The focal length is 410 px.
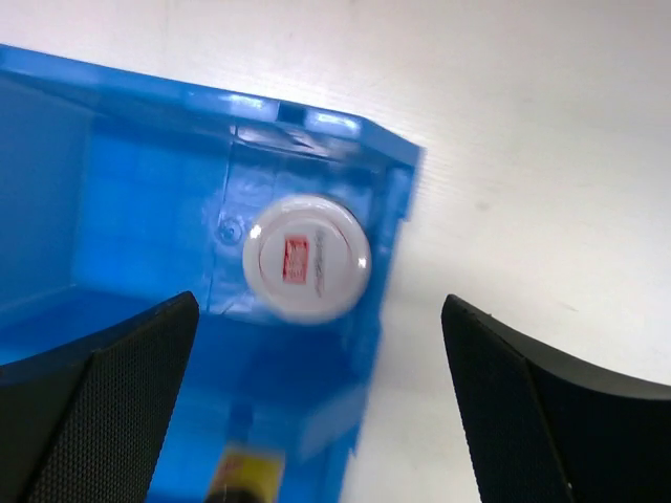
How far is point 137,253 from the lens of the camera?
0.297 m

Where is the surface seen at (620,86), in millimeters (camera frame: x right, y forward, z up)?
(192, 274, 116)

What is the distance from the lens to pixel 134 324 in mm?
110

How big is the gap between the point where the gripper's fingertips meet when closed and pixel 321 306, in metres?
0.053

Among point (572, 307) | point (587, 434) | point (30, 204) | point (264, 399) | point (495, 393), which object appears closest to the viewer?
point (587, 434)

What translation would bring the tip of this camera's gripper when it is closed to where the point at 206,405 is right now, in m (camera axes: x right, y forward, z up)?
(-0.057, 0.049, -0.055)

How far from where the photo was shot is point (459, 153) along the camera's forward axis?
283 millimetres

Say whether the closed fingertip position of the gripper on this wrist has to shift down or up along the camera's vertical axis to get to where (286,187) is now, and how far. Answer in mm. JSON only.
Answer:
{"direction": "up", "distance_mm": 66}

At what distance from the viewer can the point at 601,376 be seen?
0.254 ft

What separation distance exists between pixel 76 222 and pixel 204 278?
0.100m

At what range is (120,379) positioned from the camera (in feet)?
0.319

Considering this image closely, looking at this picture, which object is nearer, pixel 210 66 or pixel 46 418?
pixel 46 418

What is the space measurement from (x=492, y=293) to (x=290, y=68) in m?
0.212

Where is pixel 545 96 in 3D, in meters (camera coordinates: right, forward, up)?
(0.142, 0.276, 0.109)

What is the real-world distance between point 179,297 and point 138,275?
0.606ft

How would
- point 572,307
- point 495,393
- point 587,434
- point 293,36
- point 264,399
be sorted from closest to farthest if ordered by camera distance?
point 587,434
point 495,393
point 264,399
point 293,36
point 572,307

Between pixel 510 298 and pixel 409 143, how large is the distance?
0.151 m

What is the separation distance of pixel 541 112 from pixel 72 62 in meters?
0.274

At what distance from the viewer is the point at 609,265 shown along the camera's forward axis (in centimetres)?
29.1

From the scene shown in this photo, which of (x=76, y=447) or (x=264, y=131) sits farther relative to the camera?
(x=264, y=131)

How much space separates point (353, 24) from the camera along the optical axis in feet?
0.894

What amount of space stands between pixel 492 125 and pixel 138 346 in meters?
0.261

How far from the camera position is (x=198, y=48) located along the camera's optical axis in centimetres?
27.7

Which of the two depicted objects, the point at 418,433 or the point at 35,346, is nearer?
the point at 35,346

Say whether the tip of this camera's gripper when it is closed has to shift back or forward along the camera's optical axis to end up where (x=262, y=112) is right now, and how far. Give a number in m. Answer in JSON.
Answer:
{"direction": "forward", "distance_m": 0.027}

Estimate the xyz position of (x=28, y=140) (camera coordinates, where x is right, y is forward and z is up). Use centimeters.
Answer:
(-17.3, 22.9, 6.6)

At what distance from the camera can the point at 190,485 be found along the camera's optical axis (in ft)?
1.061
